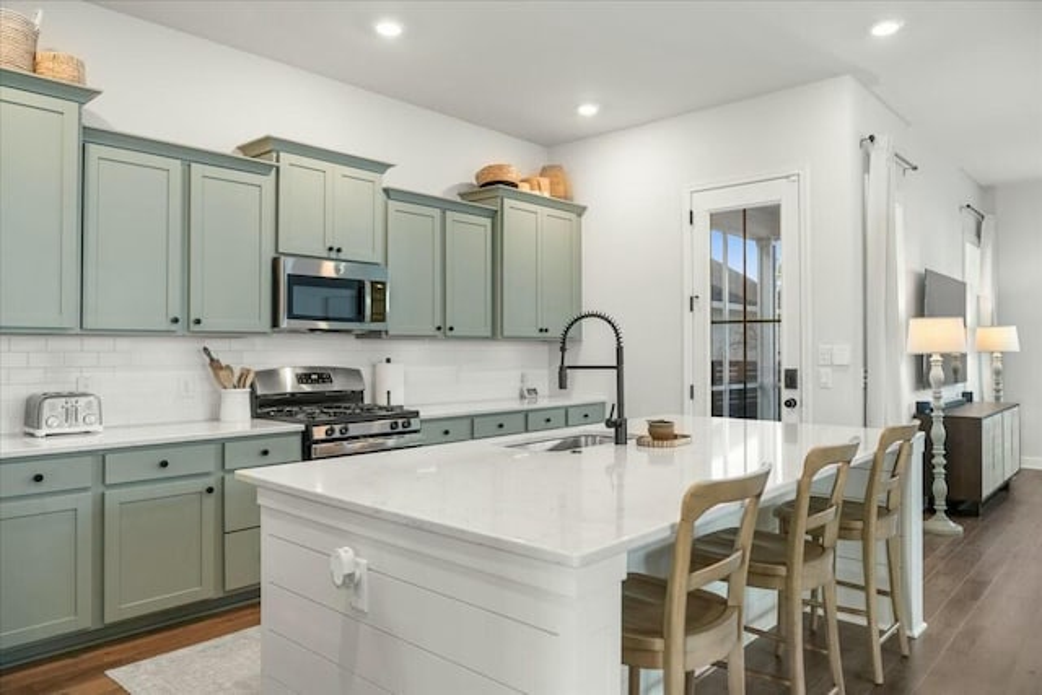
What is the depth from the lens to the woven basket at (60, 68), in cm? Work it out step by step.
Opposite edges: (34, 60), (85, 72)
Actual span across the view: about 23.5 cm
Span in pixels = sqrt((85 - 34)^2 + (72 - 60)^2) = 52 px
Focal length: about 750 px
Distance from the camera = focal length * actual span / span in pixels = 750 * 23.5 / 52 = 338.9 cm
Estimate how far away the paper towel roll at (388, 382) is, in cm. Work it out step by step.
Opposite edges: (388, 358), (388, 406)
Actual span across the view: about 31.2 cm
Span in pixels = 406 - 358 = 48 px
Distance from the camera = focal length * actual span / span in pixels = 750 * 31.2 / 48 = 487.5 cm
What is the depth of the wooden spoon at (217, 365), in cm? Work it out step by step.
Opposite edges: (205, 345), (227, 389)
Actual span across the view: about 26.6 cm
Span in pixels = sqrt((227 - 205)^2 + (389 - 345)^2) = 49 px
Distance from the camera = focal length * actual span / span in pixels = 750 * 26.6 / 49 = 407.1 cm
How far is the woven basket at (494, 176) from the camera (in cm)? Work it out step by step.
Opposite edges: (474, 174), (520, 175)
Actual span across the view: about 33.8 cm
Span in pixels = sqrt((520 - 474)^2 + (175 - 174)^2) = 46 px
Distance from the camera = focal length * actual span / span in pixels = 750 * 33.8 / 46 = 551.1 cm
